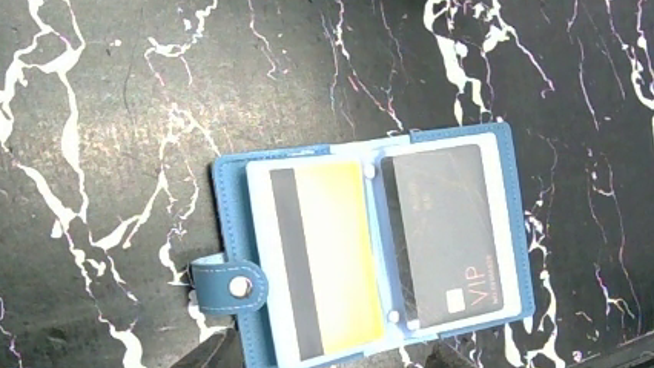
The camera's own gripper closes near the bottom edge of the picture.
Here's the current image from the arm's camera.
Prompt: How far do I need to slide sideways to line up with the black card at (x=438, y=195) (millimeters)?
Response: That's 52 millimeters right.

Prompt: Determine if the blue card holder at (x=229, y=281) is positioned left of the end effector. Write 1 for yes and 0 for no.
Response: 1

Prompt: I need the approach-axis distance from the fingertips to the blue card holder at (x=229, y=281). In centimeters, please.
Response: It's 8.7 centimeters.

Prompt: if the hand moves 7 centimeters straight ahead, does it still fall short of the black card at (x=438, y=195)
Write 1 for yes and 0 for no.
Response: 1

